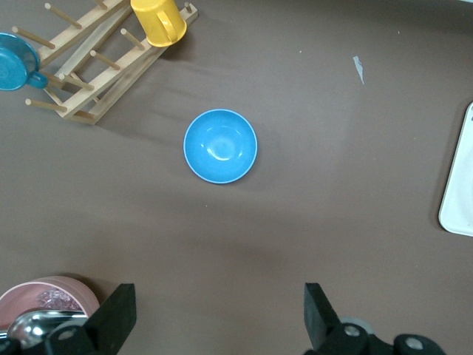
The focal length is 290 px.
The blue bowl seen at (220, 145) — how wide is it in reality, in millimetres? Approximately 137 mm.
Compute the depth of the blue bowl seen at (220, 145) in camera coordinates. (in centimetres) Roughly 56.0 cm from the viewpoint.
